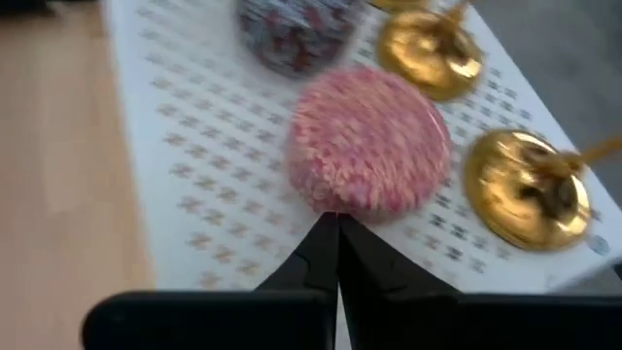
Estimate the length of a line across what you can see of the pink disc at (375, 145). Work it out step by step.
Actual size: about 6.2 cm
Edges: (291, 127), (447, 161)
Size in the image = sqrt((447 - 291)^2 + (161 - 127)^2) = 160 px
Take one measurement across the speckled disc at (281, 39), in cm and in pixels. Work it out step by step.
Actual size: about 5.4 cm
Edges: (242, 39), (349, 39)
Size in the image = 349 - 242 = 107 px
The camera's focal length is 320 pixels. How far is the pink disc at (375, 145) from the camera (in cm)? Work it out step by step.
Distance = focal length * actual size / size in the image = 320 * 6.2 / 160 = 12.4 cm
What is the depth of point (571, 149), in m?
0.178
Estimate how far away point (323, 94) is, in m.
0.124
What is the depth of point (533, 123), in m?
0.179
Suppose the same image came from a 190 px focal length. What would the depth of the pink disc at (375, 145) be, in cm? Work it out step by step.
Distance = focal length * actual size / size in the image = 190 * 6.2 / 160 = 7.4 cm
